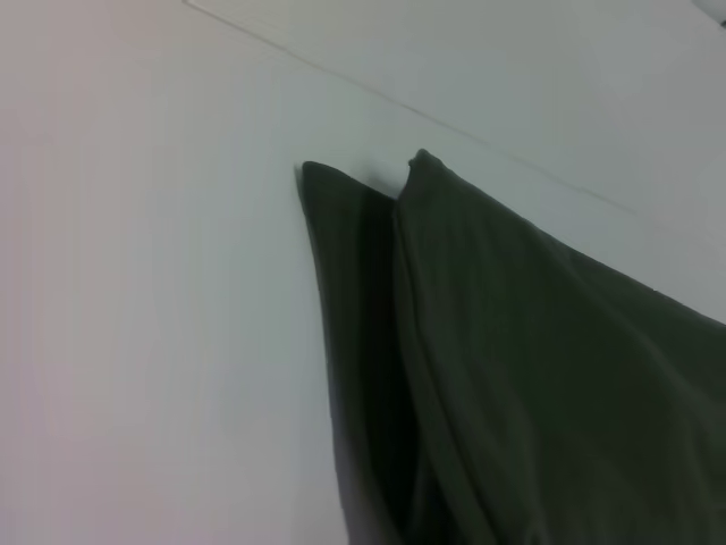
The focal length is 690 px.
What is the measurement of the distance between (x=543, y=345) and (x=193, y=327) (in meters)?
0.157

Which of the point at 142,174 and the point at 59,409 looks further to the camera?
the point at 142,174

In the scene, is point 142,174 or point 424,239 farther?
point 424,239

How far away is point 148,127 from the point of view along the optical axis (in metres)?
0.248

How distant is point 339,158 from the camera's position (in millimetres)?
304

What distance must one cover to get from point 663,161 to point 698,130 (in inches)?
5.75

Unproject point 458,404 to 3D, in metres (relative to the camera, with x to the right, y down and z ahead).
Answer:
(0.038, 0.047, 0.255)

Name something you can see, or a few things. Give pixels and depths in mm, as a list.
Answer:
- shirt (545, 376): 286 mm

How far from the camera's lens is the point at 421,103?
0.376 m

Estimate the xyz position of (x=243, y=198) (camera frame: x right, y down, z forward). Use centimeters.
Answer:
(-4.2, -2.9, 25.6)

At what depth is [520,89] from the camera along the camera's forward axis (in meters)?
0.466

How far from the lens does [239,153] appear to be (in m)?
0.268

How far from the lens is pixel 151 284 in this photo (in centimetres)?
21.2

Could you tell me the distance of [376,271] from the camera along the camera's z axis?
0.901ft

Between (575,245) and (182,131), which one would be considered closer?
(182,131)

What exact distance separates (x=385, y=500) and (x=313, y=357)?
51 mm

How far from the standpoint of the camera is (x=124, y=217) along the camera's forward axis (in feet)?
0.723

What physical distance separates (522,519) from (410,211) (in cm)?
13.6
